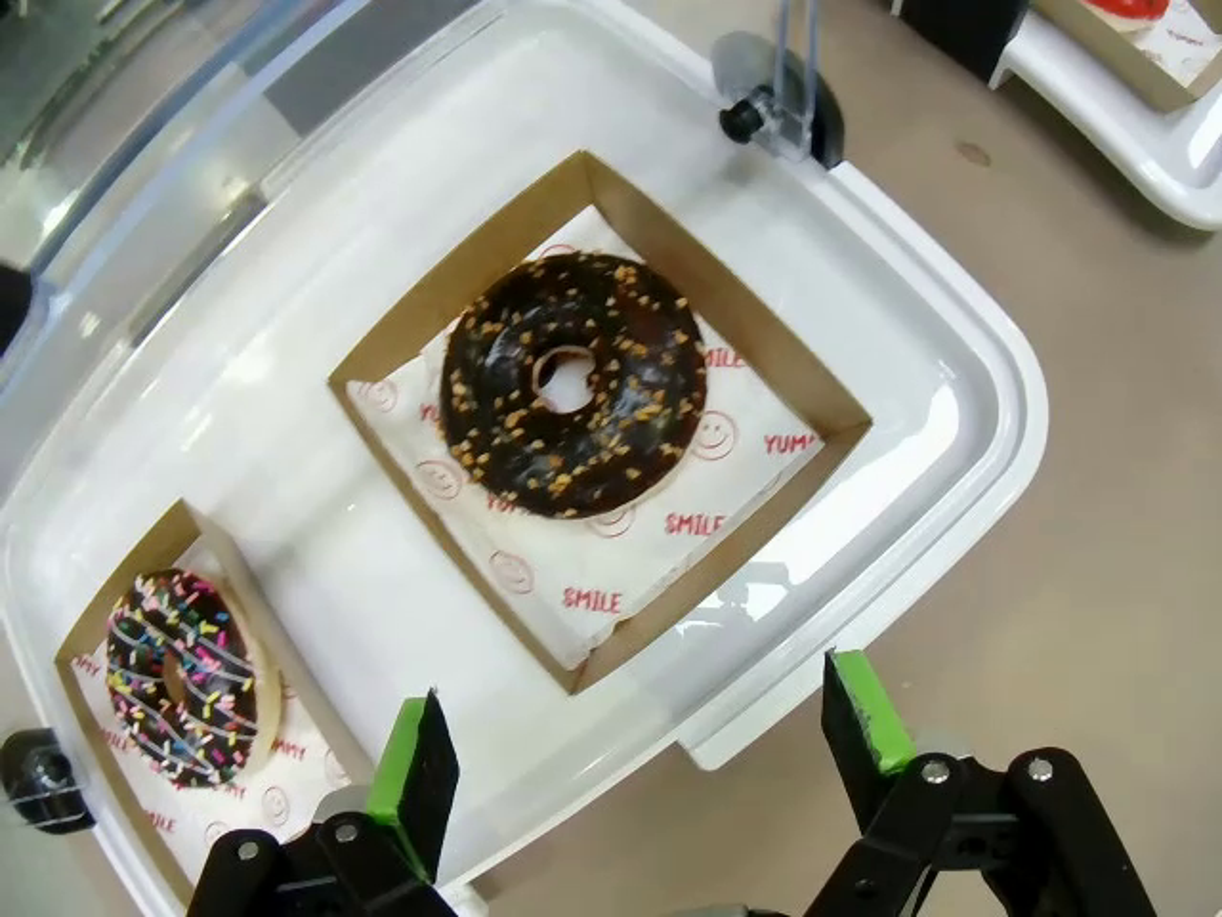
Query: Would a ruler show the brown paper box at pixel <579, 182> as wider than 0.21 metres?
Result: nope
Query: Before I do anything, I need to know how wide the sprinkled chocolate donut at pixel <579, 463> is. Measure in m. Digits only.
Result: 0.09
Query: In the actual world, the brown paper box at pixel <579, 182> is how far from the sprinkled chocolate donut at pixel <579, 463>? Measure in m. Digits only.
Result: 0.11
